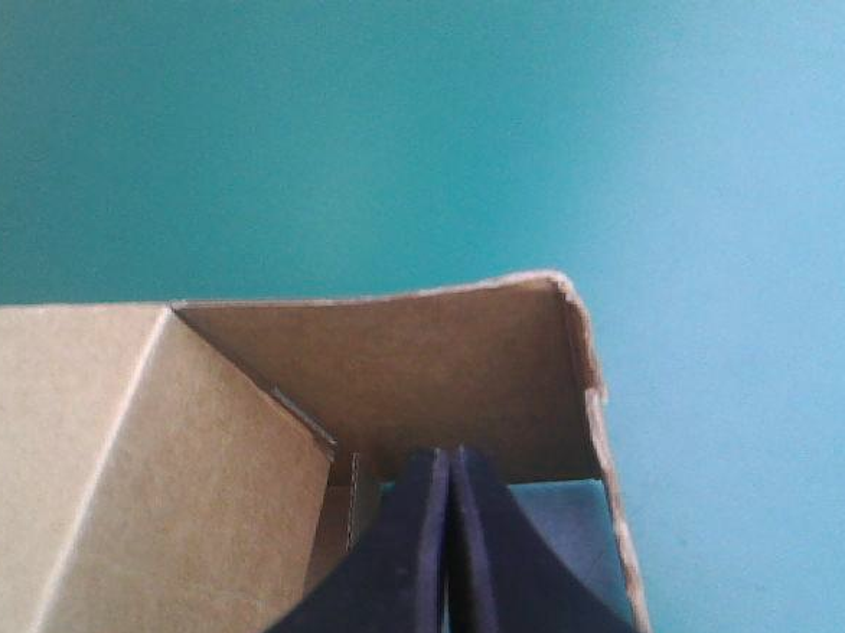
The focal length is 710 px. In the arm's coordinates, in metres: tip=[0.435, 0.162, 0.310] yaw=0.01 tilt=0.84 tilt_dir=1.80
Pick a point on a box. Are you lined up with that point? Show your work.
Box: pixel (279, 428)
Spot straight below the gripper: (555, 598)
Error right in the picture ≈ -0.081 m
Error up in the picture ≈ 0.045 m
Picture right, in the arm's axes = (cos(yaw), sin(yaw)) = (cos(0.01), sin(0.01)) = (1.000, 0.010)
Picture up, in the arm's axes = (-sin(yaw), cos(yaw)) = (-0.010, 1.000)
Move = error right × picture right + error up × picture up = -0.081 × (1.000, 0.010) + 0.045 × (-0.010, 1.000) = (-0.081, 0.044) m
Goal = tip + move = (0.435, 0.162) + (-0.081, 0.044) = (0.354, 0.206) m
Length of the move = √((-0.081)² + 0.044²) = 0.092 m
Lined up (within 0.02 m)? 0.092 ≥ 0.02, so no
